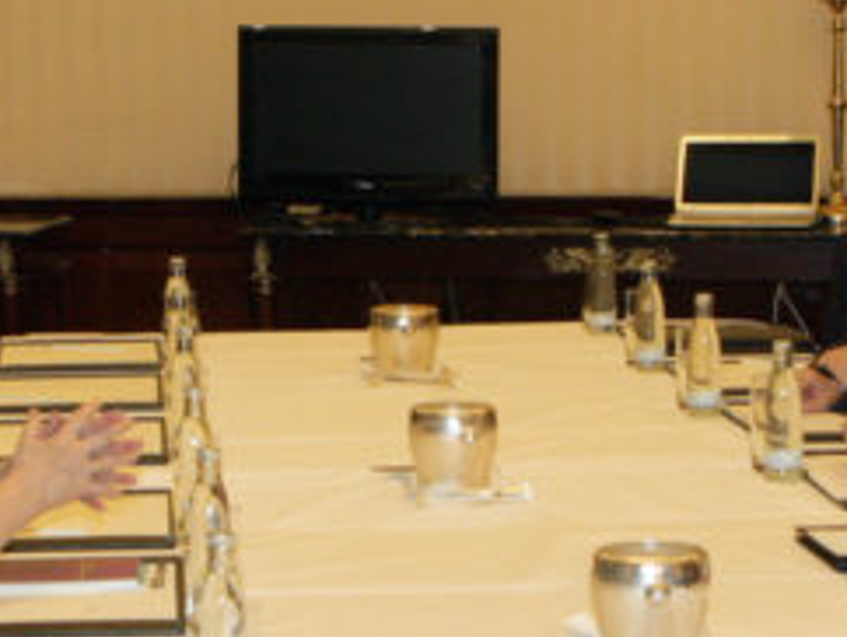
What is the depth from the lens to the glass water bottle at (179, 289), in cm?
544.5
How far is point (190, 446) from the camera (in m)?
3.379
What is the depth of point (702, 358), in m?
4.461
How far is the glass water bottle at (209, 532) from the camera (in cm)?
300.6
